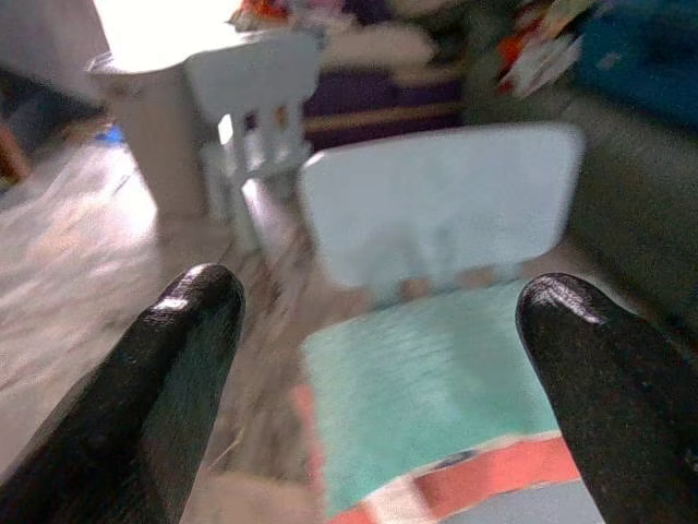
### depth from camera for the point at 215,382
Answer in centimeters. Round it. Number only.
9

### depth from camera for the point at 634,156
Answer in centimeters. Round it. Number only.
107

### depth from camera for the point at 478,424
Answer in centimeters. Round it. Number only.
48

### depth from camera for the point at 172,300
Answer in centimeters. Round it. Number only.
8

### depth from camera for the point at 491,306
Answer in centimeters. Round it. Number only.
59

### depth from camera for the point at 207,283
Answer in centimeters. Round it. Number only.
9

